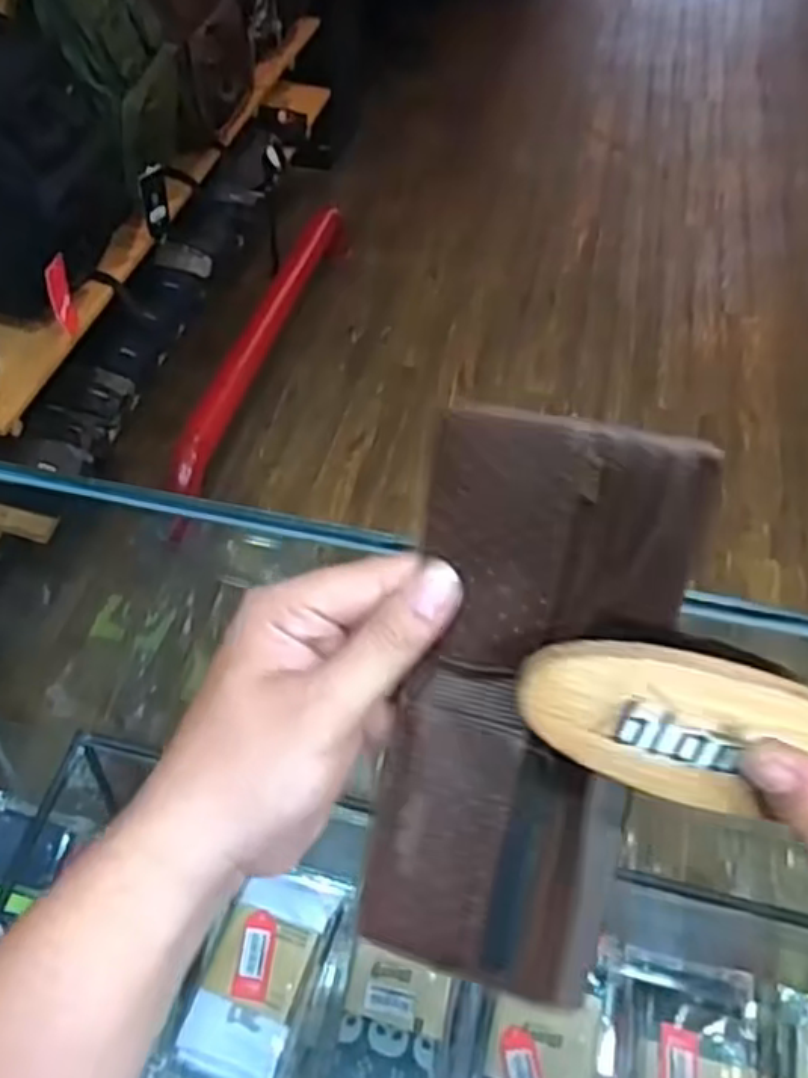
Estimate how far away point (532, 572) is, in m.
0.315
